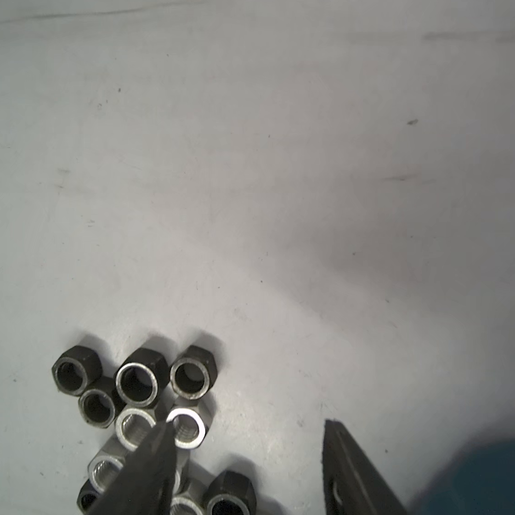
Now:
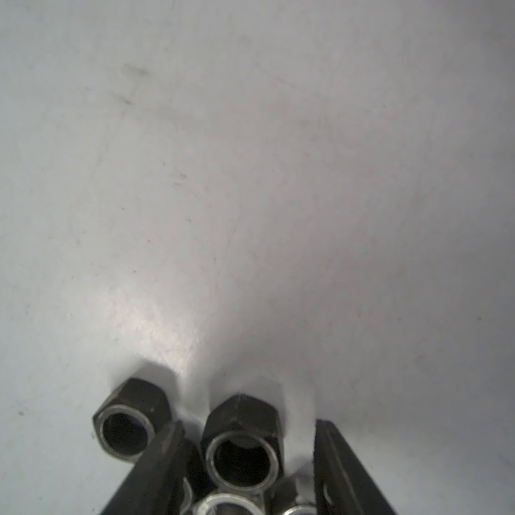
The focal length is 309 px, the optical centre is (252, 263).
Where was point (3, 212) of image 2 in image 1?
[1, 254]
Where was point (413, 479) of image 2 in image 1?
[252, 392]
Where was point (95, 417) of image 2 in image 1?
[53, 368]
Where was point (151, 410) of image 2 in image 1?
[84, 359]
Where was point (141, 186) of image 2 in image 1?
[71, 230]
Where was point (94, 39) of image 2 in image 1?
[42, 159]
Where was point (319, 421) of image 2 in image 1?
[184, 356]
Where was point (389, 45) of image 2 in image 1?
[182, 142]
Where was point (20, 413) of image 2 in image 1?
[14, 380]
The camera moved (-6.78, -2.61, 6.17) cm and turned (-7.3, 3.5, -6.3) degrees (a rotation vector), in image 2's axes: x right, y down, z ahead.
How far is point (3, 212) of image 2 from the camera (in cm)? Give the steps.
Same point in image 1: (1, 254)
Lens distortion: small
With the camera's turn undone = (1, 254) rotated by (7.3, -3.5, 6.3) degrees = (-32, 182)
Shift in x = -32 - 3 = -35 px
Pixels from centre = -32 - 252 = -284 px
Depth = (focal length * move right - pixels from centre * move ahead) / shift = (309 * (-6.78) - (-284) * 6.17) / (-35) = (-2095.02 - (-1752.28)) / (-35) = -342.74 / (-35) = 9.8 cm
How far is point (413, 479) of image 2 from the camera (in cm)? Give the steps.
Same point in image 1: (252, 392)
Lens distortion: small, but non-square pixels can throw off triangulation
Estimated depth ~ 10.1 cm
